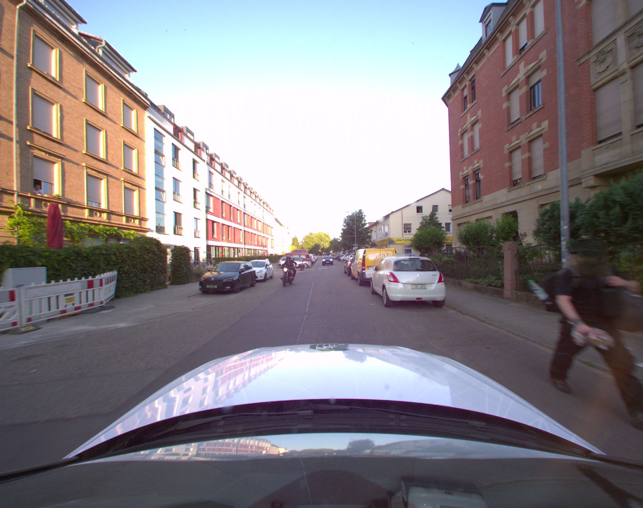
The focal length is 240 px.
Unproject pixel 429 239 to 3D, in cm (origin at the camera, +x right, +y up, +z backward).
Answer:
(521, 64, -1216)

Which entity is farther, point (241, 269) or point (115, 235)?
point (115, 235)

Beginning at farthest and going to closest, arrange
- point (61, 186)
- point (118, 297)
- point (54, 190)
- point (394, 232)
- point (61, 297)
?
point (394, 232)
point (54, 190)
point (61, 186)
point (118, 297)
point (61, 297)

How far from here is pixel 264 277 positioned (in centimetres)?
1601

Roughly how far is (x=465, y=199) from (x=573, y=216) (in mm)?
15536

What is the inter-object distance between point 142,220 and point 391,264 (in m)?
22.4

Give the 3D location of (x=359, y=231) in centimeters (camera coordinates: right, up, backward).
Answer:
(578, 355, -4149)

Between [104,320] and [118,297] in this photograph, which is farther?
[118,297]

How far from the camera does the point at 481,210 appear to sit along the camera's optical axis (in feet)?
56.6

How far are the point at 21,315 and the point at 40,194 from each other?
499 inches

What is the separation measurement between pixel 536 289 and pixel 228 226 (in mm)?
41385

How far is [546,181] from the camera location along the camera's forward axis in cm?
1228

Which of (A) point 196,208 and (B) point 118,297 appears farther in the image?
(A) point 196,208

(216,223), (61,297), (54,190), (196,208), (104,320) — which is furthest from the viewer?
(216,223)

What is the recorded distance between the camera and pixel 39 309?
6.01 meters

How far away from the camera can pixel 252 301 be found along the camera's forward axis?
874 centimetres

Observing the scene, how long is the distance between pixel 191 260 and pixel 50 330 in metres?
10.2

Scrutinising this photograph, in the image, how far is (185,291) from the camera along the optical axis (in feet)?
38.9

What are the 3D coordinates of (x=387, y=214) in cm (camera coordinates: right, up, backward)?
(998, 615, -3906)

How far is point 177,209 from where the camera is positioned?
25435 mm

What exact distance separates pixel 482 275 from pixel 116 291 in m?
14.1

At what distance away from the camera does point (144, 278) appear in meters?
11.3

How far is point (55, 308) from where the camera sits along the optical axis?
21.1 feet
